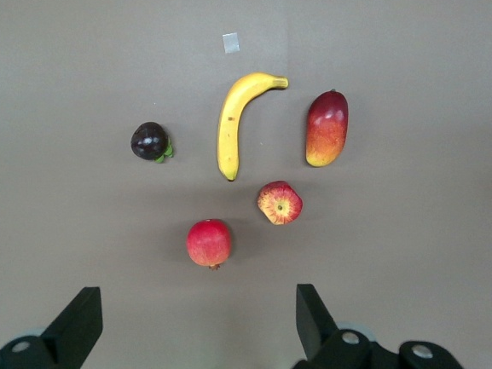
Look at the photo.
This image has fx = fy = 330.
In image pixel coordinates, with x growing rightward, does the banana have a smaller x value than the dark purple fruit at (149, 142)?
no
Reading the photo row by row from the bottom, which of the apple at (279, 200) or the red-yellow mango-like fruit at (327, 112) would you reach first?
the apple
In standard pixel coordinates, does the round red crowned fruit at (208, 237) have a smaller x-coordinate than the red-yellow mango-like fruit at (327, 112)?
yes
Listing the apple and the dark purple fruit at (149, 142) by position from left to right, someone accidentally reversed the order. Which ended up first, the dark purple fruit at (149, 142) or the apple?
the apple
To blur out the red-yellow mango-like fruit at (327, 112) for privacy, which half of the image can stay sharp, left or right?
left
